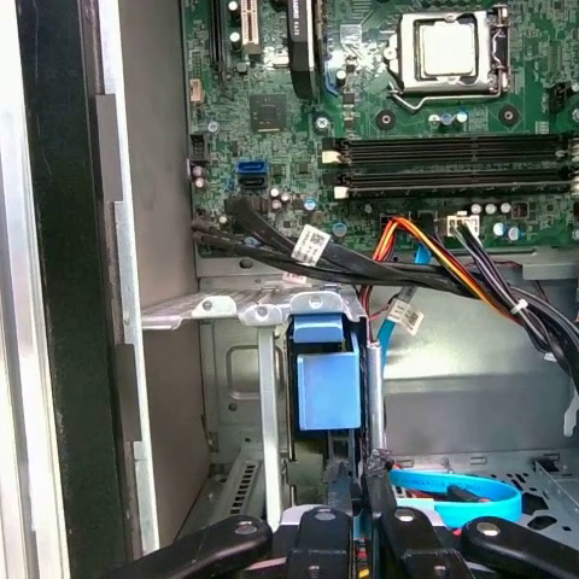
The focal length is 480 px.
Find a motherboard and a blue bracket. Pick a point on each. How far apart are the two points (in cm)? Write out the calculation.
Motherboard: pixel (344, 113), depth ≈ 28.8 cm
Blue bracket: pixel (328, 374), depth ≈ 16.2 cm
Offset in the image plane ≈ 13.7 cm
Depth offset = 28.8 - 16.2 = 12.6 cm
Total distance = √(offset in the image plane² + depth offset²) = √(13.7² + 12.6²) = 18.6 cm
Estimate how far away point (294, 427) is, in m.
0.17
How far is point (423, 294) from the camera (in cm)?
31.7
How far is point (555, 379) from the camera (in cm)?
32.3
